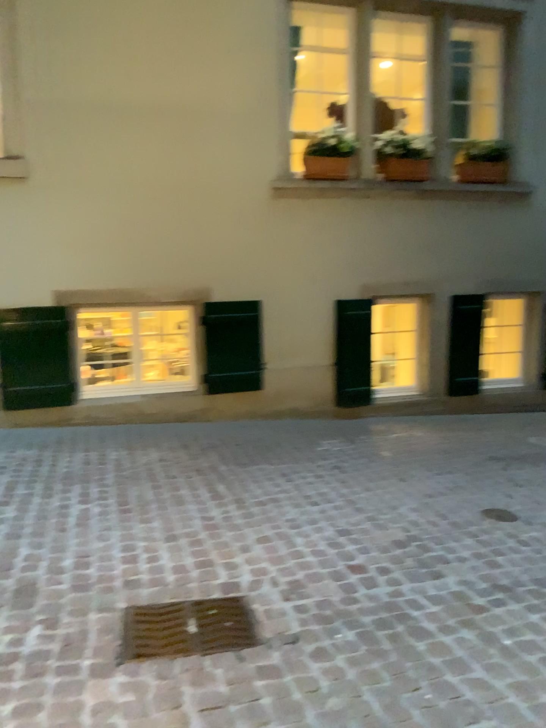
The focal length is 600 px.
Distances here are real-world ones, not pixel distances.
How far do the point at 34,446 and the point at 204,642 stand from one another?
2.70 m

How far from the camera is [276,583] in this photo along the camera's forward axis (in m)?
2.60

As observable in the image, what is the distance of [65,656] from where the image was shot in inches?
80.4

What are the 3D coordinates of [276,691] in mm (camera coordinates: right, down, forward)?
(13, 1053, 1891)

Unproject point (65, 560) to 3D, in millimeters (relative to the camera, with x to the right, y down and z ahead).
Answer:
(-936, 927, 2730)

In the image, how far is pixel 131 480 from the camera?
12.3 feet

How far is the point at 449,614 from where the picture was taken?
235 centimetres

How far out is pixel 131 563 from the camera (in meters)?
2.73

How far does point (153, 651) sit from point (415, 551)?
1372 millimetres

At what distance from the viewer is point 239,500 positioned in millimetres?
3512

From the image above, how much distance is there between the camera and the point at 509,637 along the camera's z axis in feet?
7.23

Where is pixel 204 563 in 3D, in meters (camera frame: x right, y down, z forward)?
(-0.31, 0.95, 2.77)

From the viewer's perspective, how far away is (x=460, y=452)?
15.0ft

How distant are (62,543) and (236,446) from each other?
1.84 metres

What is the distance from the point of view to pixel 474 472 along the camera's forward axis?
4133mm

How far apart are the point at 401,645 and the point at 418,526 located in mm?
1120
